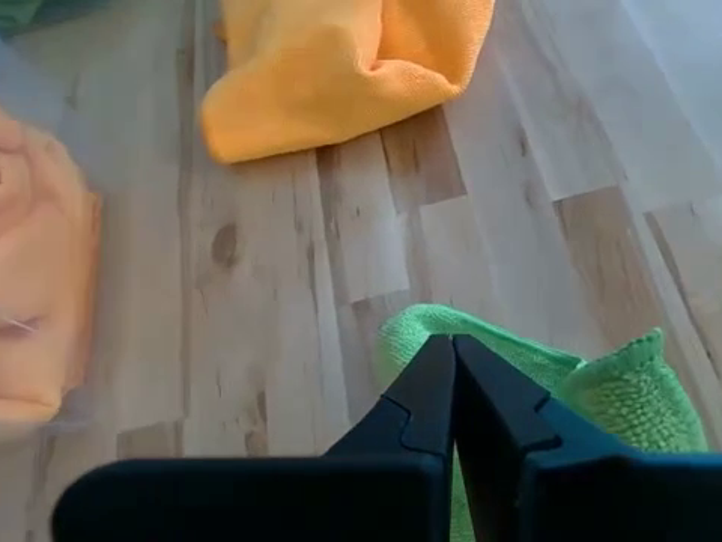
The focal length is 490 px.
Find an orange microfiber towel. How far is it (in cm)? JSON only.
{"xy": [343, 65], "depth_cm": 27.6}
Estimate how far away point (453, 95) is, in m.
0.298
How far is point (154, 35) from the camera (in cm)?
40.7
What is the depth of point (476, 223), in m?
0.280
